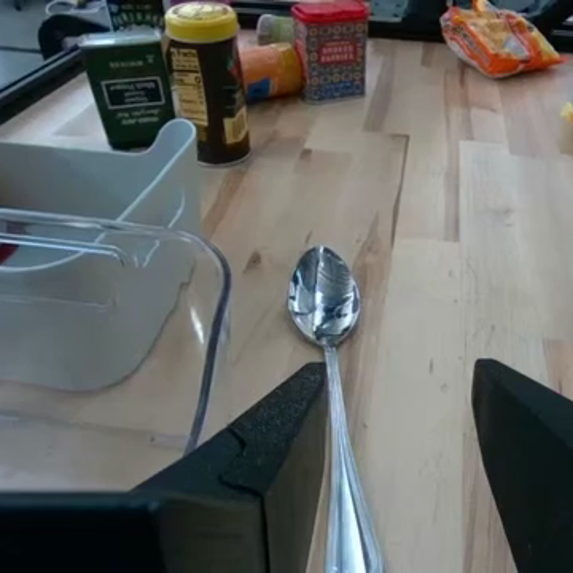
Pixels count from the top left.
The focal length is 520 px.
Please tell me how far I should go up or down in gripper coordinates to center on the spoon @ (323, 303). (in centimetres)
Down 4.3 centimetres

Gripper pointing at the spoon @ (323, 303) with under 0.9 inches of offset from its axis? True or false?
False

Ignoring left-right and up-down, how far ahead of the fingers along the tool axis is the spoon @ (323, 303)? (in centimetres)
Approx. 15.7 centimetres

